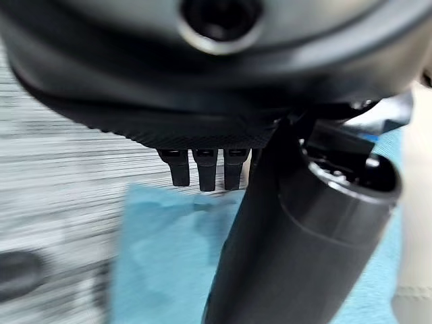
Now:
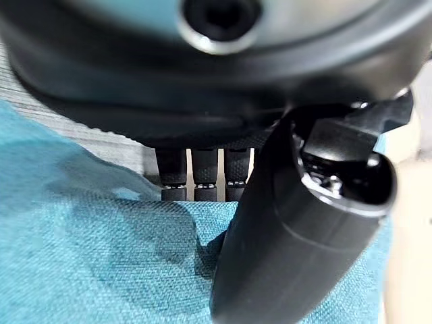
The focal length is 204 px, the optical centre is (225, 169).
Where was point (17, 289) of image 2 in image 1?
out of view
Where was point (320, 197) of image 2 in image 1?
moved
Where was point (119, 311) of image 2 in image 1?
out of view
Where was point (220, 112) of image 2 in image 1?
on the gripper
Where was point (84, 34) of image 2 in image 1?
on the gripper
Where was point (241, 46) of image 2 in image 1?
moved
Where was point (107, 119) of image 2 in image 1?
on the gripper
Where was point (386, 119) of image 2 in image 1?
on the gripper
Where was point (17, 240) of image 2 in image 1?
out of view
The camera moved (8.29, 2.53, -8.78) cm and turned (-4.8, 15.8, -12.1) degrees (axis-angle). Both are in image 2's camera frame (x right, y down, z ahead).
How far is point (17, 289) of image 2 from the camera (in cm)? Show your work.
Same point in image 1: out of view, so can't triangulate
Estimated depth ≈ 8.7 cm
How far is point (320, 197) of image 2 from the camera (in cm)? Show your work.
Same point in image 1: it moved, so can't triangulate
Estimated depth ≈ 5.2 cm
